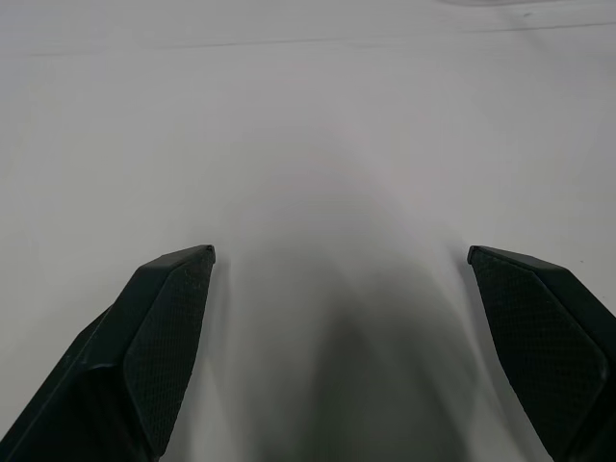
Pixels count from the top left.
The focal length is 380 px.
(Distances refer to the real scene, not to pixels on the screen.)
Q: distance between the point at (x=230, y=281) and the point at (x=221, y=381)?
0.027 m.
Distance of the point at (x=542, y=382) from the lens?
0.069 m.
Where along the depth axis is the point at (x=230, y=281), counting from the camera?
0.106 m.
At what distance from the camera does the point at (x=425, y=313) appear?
0.101 m.
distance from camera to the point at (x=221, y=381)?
0.089 m.
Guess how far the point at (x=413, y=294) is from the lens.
0.105 m.
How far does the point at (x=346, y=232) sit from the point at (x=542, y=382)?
0.065 m.
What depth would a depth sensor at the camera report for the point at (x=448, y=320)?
0.100 m.
